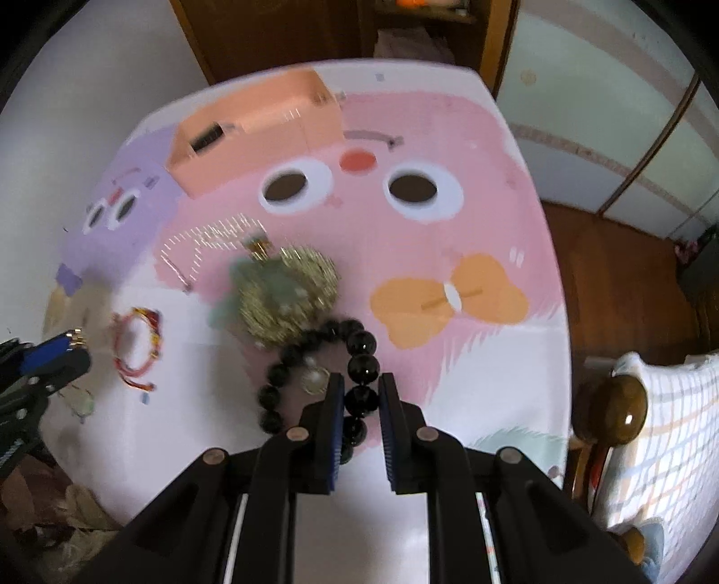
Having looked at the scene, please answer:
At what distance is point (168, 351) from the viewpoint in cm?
18.0

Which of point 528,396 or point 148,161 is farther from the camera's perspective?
point 148,161

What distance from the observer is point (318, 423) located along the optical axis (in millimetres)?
87

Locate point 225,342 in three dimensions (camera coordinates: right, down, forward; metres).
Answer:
(-0.096, 0.024, 0.179)

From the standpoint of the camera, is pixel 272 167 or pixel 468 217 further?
pixel 272 167

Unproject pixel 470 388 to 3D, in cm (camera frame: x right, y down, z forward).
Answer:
(6.9, 5.0, 15.8)

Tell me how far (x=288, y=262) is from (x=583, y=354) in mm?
1081

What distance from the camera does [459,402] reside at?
15.6 centimetres

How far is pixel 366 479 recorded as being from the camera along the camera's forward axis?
14.5 cm

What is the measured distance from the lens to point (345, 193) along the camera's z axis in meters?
0.213

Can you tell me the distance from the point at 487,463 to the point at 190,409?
19.2 cm

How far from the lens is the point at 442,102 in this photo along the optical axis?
0.256 metres

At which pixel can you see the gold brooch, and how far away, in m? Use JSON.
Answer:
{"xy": [288, 292], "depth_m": 0.186}

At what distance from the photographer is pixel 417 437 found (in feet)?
0.255

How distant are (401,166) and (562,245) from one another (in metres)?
1.072

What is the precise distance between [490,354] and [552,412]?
65 mm

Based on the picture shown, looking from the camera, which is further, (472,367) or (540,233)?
(540,233)

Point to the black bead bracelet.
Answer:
(360, 346)

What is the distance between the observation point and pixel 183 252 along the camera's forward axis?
0.684ft
